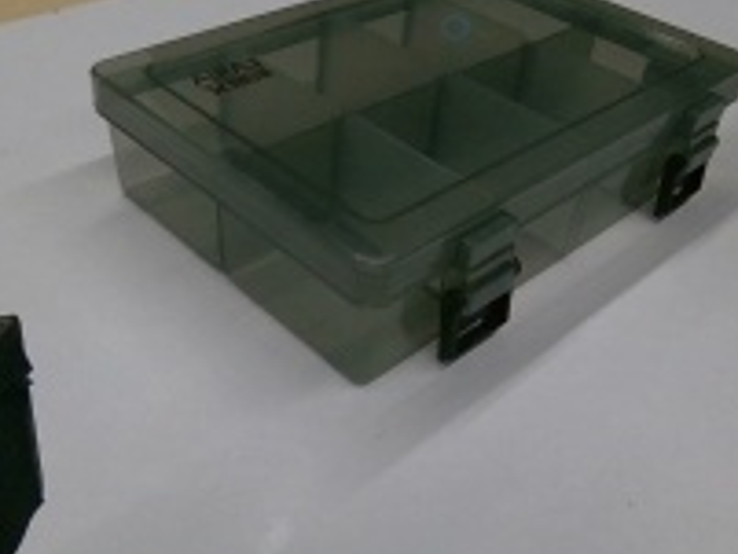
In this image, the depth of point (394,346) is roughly 22.0 centimeters.
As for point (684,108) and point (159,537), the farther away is point (684,108).
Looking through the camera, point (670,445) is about 21.3 centimeters away.
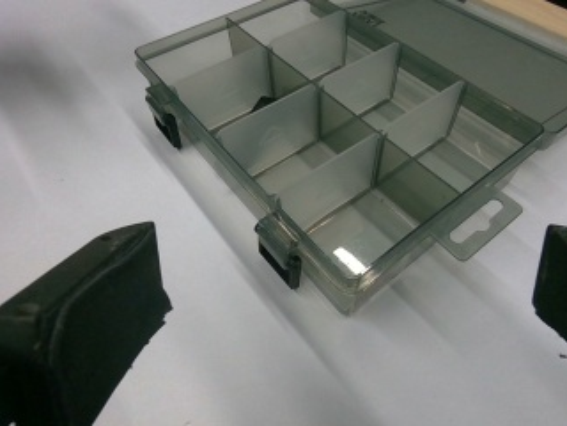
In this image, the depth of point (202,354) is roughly 16.9 centimeters.
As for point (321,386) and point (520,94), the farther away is point (520,94).
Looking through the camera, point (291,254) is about 15.9 centimeters away.
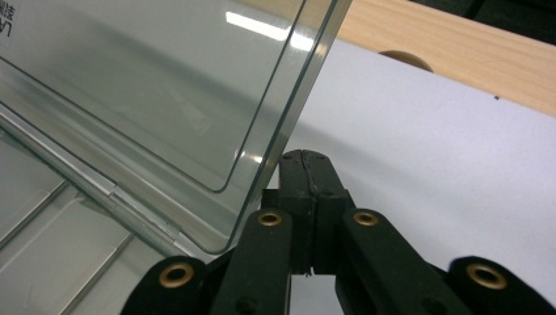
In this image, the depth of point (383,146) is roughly 14.6 centimeters.
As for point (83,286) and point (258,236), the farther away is point (83,286).
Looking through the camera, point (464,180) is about 13.5 centimeters away.
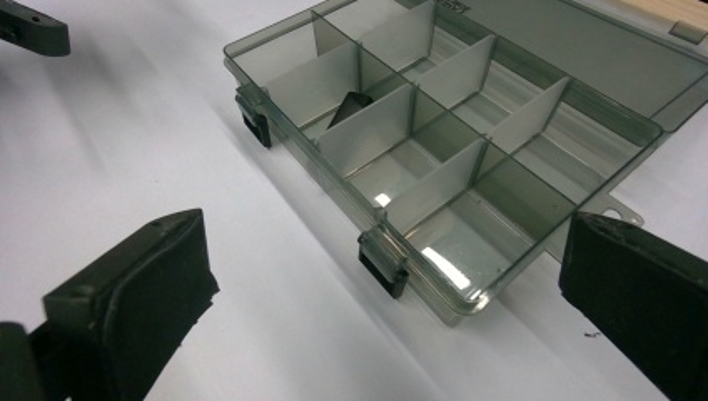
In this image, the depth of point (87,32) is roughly 30.3 centimeters.
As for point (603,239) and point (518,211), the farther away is point (518,211).
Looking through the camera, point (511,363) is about 15.3 centimeters away.
